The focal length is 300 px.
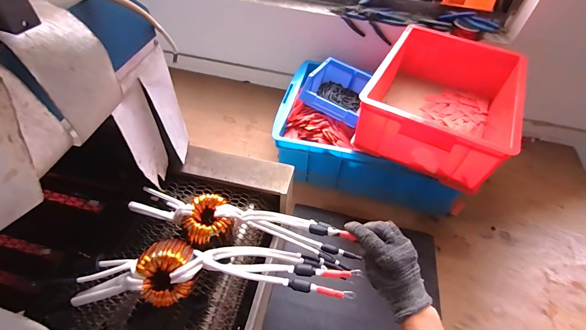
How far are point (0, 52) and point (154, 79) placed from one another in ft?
0.72

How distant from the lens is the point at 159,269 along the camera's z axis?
0.39 m

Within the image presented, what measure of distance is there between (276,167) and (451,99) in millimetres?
581

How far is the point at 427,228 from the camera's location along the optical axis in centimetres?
79.1

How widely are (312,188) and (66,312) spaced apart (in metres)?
0.59

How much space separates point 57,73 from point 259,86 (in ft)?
3.09

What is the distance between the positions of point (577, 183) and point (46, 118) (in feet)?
3.95

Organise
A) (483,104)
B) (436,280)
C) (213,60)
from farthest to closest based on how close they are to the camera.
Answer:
1. (213,60)
2. (483,104)
3. (436,280)

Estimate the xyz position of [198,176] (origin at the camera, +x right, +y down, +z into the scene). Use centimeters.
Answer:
(-17.8, 2.2, 56.0)

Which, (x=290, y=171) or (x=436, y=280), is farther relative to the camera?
(x=436, y=280)

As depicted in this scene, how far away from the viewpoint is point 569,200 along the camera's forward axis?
830 mm

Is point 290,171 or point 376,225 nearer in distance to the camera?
point 376,225

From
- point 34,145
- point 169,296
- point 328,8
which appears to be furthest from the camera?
point 328,8

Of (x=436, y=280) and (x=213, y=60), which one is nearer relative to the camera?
(x=436, y=280)

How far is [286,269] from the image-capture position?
39.8 centimetres

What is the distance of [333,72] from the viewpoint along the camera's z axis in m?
0.91

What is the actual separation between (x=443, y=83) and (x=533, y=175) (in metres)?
0.36

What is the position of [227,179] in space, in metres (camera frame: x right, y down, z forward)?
(-0.124, 0.028, 0.563)

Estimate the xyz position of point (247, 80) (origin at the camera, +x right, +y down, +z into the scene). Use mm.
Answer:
(-180, -332, 1169)

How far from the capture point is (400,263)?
0.38m

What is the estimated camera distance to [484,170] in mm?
594

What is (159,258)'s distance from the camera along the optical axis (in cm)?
38.9

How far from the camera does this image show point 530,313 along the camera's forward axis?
65.3 cm
